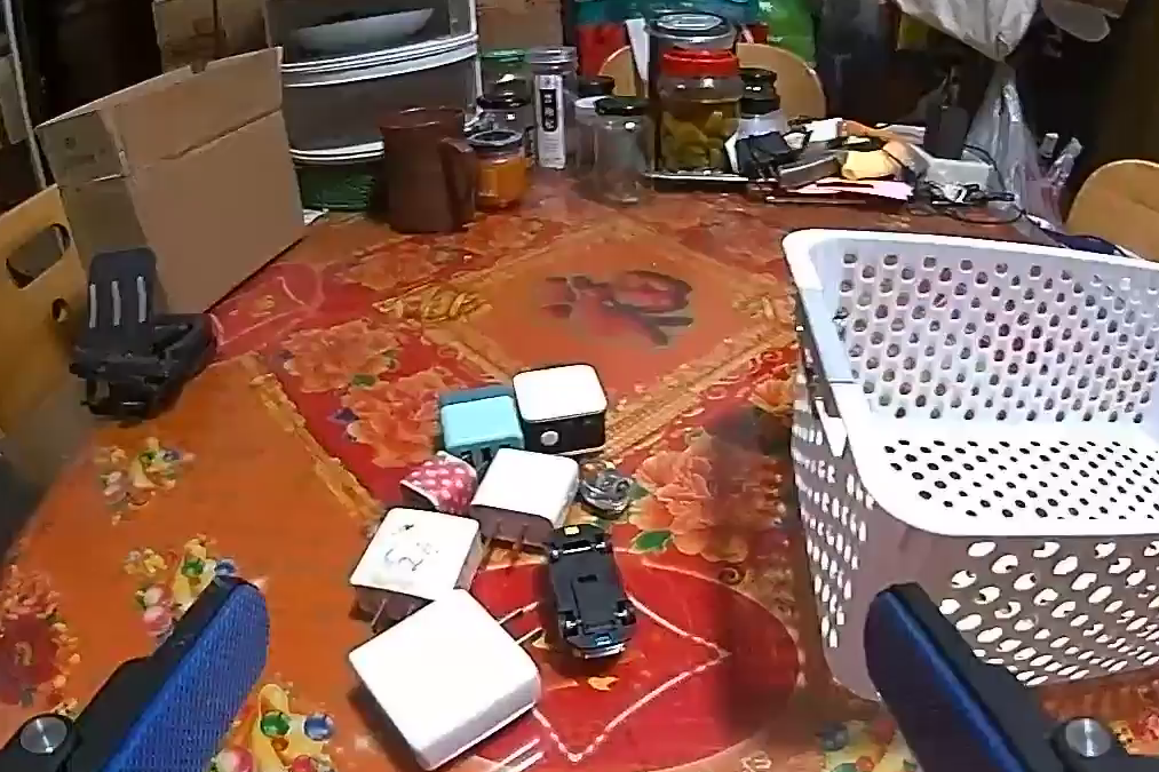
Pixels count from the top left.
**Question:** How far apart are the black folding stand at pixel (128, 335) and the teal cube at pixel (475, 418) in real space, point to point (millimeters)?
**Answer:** Around 270 mm.

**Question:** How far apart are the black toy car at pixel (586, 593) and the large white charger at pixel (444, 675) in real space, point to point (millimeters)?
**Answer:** Around 71 mm.

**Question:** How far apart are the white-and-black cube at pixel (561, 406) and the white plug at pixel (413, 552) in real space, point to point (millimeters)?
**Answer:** Around 120 mm.

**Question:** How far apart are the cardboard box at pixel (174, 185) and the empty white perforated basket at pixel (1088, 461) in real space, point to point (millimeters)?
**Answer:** Around 684 mm.

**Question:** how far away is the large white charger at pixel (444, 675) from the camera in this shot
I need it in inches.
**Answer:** That's 9.5 in.

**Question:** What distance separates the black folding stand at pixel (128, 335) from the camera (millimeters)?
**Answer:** I'd say 428 mm.

